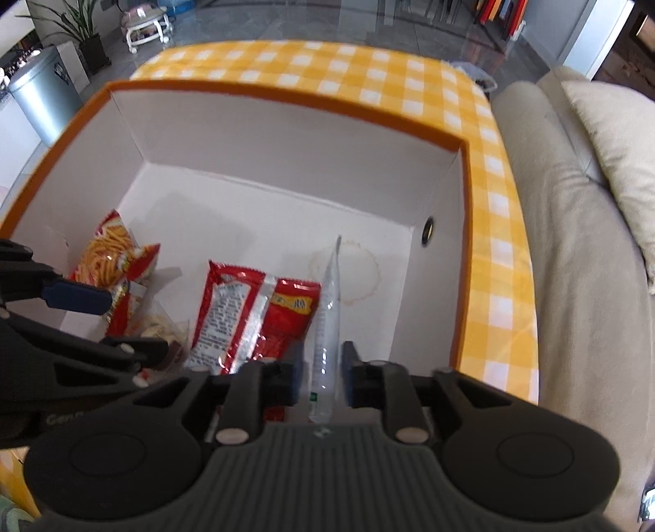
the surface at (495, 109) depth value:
56.5 cm
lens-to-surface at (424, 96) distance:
35.4 cm
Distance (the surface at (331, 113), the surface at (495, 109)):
63.0 cm
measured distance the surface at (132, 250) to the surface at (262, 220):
11.4 cm
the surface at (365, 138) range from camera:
19.0 cm
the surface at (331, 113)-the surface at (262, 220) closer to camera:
the surface at (331, 113)
